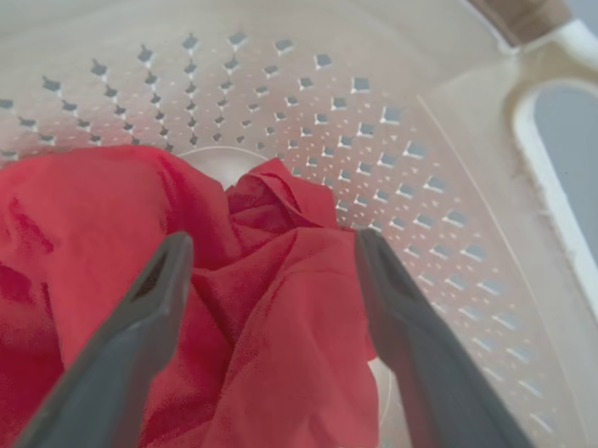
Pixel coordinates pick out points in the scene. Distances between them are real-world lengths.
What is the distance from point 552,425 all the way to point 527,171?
10.0 cm

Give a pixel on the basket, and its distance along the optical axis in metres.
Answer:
(251,59), 0.131 metres

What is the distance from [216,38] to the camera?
11.4cm

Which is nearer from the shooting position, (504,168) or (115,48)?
(115,48)

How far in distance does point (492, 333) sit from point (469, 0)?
0.125 metres

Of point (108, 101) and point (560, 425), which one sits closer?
point (108, 101)

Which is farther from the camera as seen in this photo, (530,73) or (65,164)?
(65,164)

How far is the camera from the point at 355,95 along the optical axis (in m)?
0.148

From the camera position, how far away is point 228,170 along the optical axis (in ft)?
0.705

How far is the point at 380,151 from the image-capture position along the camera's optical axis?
169mm

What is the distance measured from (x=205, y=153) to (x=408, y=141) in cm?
9.8

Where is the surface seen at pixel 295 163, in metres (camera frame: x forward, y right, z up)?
(0.215, -0.002, 0.031)

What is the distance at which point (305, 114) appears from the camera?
171mm

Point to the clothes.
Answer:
(22, 349)

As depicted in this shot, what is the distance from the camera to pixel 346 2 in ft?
0.354

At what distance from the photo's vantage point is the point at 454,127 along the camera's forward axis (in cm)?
13.2

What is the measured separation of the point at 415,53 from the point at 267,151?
0.348ft

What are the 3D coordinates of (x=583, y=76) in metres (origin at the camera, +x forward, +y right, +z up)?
(0.095, 0.064, 0.034)

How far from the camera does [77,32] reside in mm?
91
